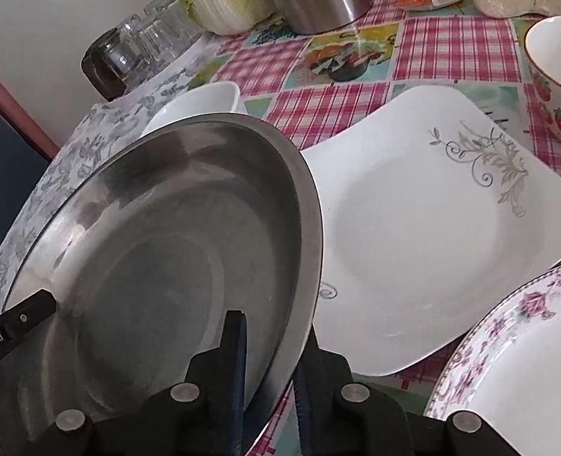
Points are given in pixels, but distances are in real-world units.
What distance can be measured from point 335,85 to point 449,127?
145 millimetres

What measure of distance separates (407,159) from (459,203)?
0.054 meters

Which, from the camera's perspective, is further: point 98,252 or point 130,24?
point 130,24

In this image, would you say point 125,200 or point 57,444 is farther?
point 125,200

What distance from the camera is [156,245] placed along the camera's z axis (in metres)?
0.204

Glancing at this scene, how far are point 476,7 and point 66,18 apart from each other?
0.980 meters

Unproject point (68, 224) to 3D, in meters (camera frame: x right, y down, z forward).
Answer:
(-0.151, -0.003, 0.231)

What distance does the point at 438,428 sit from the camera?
0.227 ft

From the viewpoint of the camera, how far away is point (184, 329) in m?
0.163

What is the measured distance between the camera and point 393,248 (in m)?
0.220

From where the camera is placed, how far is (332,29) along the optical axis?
0.420 metres

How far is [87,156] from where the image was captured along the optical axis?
0.536 metres

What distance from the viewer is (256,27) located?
0.524 m

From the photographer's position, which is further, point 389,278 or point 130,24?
point 130,24

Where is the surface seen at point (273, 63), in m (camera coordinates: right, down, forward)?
(-0.007, -0.200, 0.417)

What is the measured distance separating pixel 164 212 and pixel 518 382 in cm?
22.1

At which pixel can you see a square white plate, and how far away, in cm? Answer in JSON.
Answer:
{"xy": [434, 224], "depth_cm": 21.6}

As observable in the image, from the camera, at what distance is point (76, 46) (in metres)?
0.855

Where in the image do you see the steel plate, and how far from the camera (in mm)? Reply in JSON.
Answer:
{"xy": [158, 271], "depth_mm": 193}
